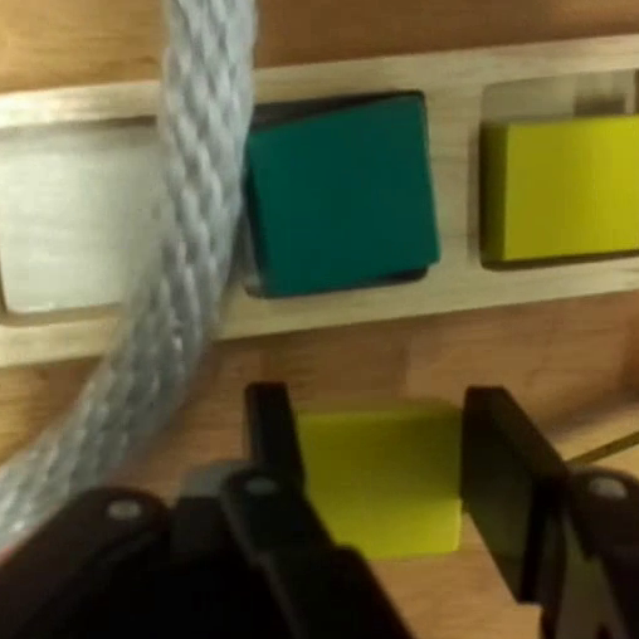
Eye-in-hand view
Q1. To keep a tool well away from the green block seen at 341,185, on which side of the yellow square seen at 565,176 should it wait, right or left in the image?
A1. right

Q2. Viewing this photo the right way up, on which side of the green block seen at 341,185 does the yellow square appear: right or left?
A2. right

